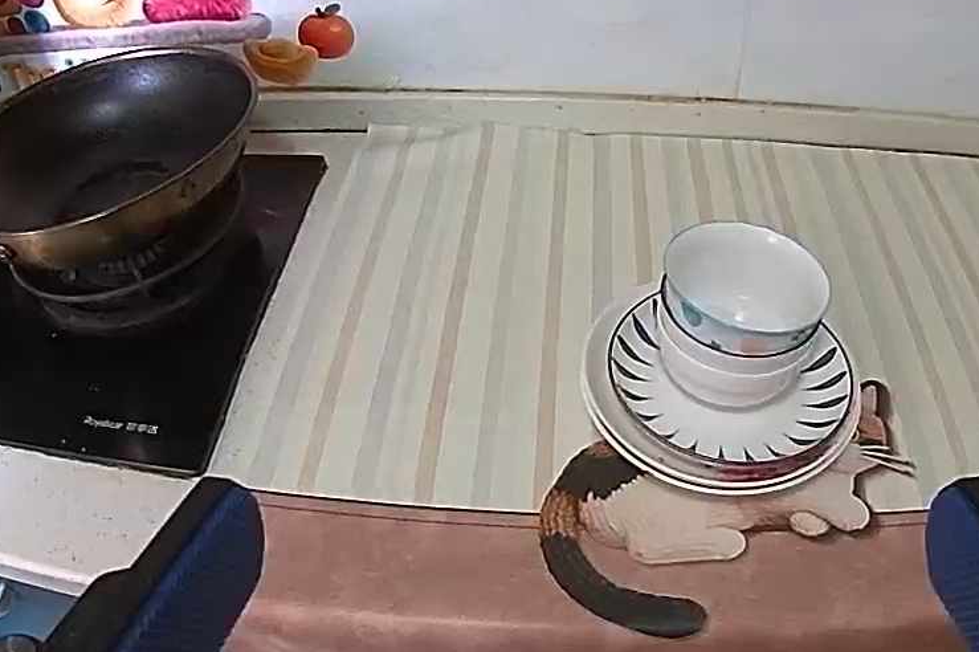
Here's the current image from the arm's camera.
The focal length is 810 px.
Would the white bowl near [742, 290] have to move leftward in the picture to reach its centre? yes
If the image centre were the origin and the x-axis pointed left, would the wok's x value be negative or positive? positive
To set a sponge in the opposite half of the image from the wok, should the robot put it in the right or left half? right
